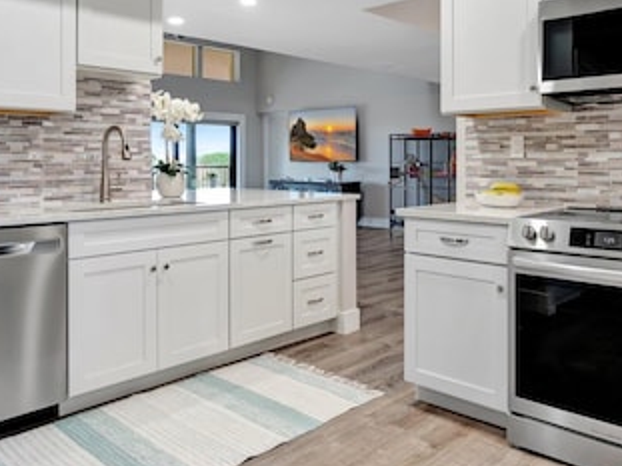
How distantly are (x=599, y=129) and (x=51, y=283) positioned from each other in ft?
8.50

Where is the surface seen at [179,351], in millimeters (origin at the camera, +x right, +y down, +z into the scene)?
(-654, 580, 3163)

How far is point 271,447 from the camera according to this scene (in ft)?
8.31

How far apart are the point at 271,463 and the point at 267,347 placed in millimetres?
1258

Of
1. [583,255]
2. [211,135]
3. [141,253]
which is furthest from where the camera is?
[211,135]

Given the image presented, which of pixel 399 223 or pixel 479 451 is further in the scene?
pixel 399 223

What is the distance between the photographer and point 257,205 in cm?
341

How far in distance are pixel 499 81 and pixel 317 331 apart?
199 centimetres

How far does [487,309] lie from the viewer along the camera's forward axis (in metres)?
2.55

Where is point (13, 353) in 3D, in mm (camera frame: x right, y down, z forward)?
(-1214, 478, 2634)

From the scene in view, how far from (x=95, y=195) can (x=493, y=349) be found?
2.34 metres

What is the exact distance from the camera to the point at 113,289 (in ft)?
9.47

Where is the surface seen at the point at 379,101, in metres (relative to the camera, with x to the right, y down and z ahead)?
(1.15, -2.22, 9.80)

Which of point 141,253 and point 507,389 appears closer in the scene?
point 507,389

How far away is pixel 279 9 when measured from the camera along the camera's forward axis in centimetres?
410

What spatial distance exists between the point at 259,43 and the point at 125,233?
307 centimetres

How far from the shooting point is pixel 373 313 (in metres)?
4.50

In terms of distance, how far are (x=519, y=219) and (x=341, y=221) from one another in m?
1.74

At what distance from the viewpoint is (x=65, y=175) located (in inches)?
133

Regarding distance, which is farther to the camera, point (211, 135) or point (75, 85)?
point (211, 135)

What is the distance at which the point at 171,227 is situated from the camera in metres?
3.07

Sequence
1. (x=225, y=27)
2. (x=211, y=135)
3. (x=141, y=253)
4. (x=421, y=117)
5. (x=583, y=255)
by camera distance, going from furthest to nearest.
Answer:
1. (x=211, y=135)
2. (x=421, y=117)
3. (x=225, y=27)
4. (x=141, y=253)
5. (x=583, y=255)

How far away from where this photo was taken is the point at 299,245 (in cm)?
373
